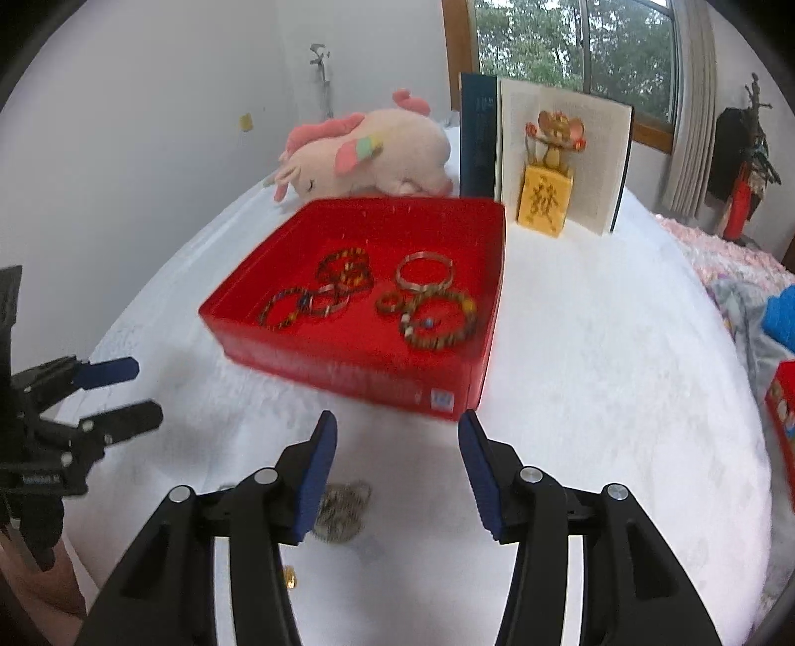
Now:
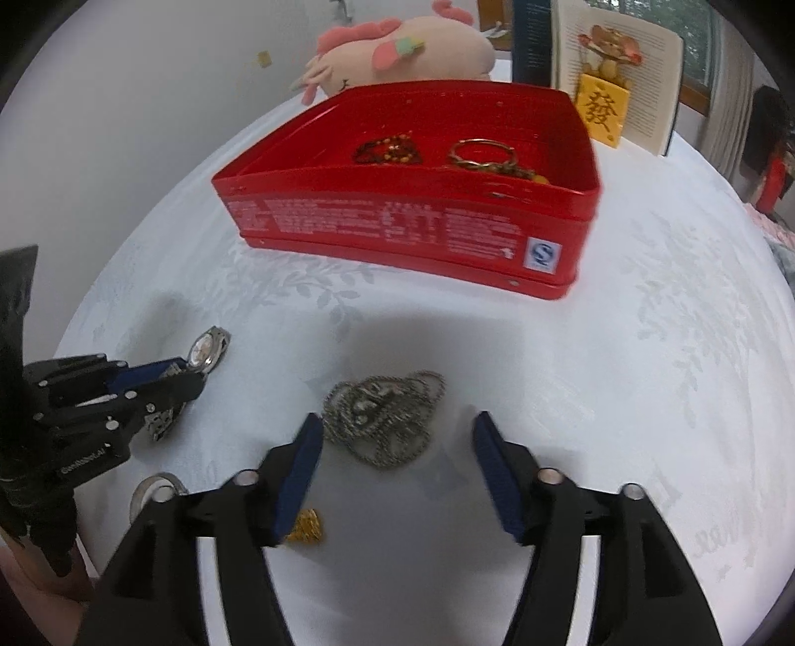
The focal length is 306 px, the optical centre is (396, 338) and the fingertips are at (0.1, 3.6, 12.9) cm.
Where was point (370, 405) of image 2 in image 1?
[324, 502]
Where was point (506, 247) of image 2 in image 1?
[419, 389]
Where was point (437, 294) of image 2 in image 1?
[372, 421]
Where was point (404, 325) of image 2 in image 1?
[347, 445]
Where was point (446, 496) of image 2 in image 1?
[373, 563]
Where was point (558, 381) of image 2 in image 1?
[455, 489]
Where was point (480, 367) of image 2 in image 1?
[398, 479]
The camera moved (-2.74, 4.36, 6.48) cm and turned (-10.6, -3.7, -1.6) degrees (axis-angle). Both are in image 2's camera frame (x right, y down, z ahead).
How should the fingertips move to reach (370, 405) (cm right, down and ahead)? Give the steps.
Match in image 1: (324, 502)
Lens distortion: too large to triangulate
Depth by eye ≈ 13.6 cm
Right of the camera = (x − centre x) × depth ÷ focal length = (370 − 396) × 13.6 ÷ 306 = -1.2 cm
Down from the camera = (y − centre y) × depth ÷ focal length = (405 − 338) × 13.6 ÷ 306 = 3.0 cm
Offset = (right, down, depth) − fingertips = (-1.2, 3.0, 13.6) − (0.1, 3.6, 12.9) = (-1.3, -0.6, 0.7) cm
Between the fingers? maybe
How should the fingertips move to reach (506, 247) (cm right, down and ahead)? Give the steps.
Match in image 1: (419, 389)
Lens distortion: too large to triangulate
Depth by eye ≈ 13.4 cm
Right of the camera ≈ 5.2 cm
Down from the camera ≈ -4.4 cm
Offset = (right, down, depth) − fingertips = (5.2, -4.4, 13.4) − (0.1, 3.6, 12.9) = (5.1, -8.0, 0.5) cm
Between the fingers? no
